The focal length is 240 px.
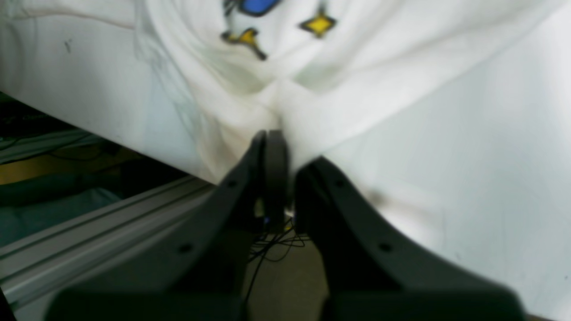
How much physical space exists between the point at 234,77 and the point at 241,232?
0.402 ft

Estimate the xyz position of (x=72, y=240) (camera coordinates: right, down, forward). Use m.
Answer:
(-0.181, 0.067, 0.204)

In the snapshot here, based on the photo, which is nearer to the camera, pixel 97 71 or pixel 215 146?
pixel 215 146

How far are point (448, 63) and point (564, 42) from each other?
0.043 metres

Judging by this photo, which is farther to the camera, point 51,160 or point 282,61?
point 51,160

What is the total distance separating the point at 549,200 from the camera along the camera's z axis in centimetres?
11.9

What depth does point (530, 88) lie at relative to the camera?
0.111 m

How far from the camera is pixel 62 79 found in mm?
305

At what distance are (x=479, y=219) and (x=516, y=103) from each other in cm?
6.4

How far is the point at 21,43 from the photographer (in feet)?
1.095

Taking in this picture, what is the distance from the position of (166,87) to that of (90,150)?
1.022 meters

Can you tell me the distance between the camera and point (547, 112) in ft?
0.363

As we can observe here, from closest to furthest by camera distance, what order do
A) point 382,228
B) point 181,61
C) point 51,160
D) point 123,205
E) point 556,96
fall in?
point 382,228
point 556,96
point 181,61
point 123,205
point 51,160

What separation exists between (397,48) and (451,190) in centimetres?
8.4

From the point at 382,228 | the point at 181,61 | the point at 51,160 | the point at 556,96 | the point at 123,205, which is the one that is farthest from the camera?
the point at 51,160

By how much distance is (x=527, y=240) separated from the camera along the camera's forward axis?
0.417 feet

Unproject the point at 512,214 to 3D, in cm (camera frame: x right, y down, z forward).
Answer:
(11.9, 2.8, 12.7)

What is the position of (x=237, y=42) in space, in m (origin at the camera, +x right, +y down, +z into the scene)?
(-0.033, -0.081, 0.166)

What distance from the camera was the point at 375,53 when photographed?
119 mm

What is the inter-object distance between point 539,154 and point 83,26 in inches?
15.39

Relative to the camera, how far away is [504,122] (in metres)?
0.119

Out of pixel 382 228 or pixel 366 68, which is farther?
pixel 366 68

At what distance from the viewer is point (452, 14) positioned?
4.57 inches
